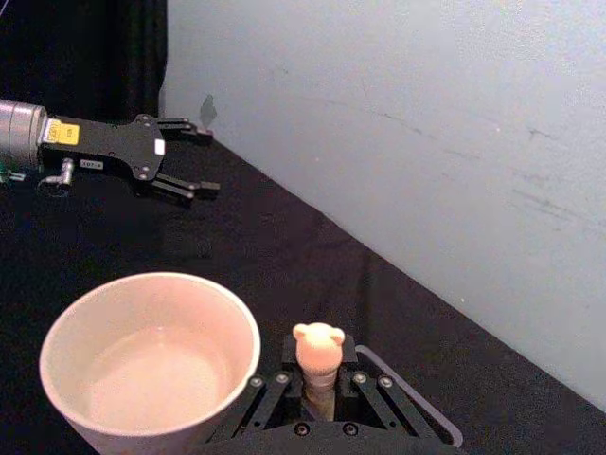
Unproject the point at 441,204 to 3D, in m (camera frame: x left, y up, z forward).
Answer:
(-0.172, 0.029, 0.455)

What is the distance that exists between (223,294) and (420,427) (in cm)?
20.4

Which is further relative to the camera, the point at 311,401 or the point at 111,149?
the point at 111,149

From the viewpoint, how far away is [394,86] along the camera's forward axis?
0.469m

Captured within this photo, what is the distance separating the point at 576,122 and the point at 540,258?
0.137m

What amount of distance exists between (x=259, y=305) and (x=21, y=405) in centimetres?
20.8

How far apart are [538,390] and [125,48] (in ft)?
3.182

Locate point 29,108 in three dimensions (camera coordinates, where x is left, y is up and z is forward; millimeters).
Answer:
(222, 98, 303)

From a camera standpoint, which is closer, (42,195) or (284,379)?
(284,379)

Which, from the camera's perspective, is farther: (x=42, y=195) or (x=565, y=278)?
(x=42, y=195)

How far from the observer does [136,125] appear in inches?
13.99

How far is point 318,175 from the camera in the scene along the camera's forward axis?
598 millimetres

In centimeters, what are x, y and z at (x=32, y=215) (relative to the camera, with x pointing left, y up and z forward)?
(32.0, 1.4, 44.1)

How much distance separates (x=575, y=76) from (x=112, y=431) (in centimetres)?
44.4

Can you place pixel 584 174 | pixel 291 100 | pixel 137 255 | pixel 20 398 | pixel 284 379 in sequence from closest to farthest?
pixel 284 379, pixel 20 398, pixel 584 174, pixel 137 255, pixel 291 100

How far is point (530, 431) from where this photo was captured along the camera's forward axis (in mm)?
324

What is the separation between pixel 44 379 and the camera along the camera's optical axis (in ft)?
0.657

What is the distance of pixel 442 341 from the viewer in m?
0.399

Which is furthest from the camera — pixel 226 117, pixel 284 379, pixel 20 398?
pixel 226 117

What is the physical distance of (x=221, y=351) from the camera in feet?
0.976

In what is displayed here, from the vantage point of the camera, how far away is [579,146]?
34.3 cm

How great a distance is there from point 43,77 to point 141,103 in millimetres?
200

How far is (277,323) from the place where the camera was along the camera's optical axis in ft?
1.234
